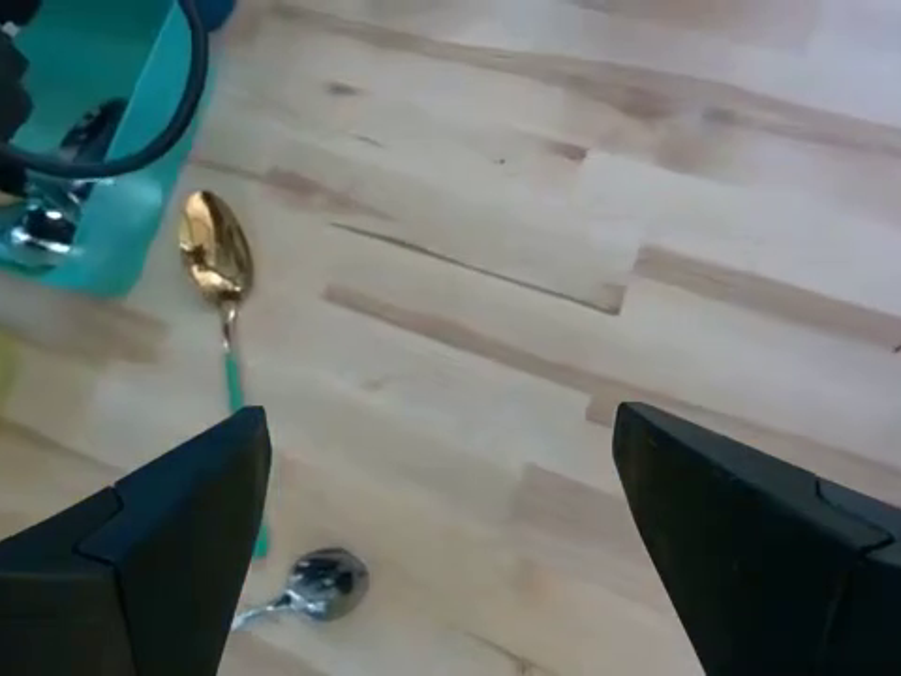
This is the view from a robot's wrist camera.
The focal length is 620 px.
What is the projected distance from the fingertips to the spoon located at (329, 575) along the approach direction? About 14.2 cm, forward only.
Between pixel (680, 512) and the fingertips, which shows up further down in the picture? In the picture, pixel (680, 512) appears further down.
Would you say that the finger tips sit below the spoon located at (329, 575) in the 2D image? No.
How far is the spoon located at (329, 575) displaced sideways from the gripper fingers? It's 4.3 cm left.
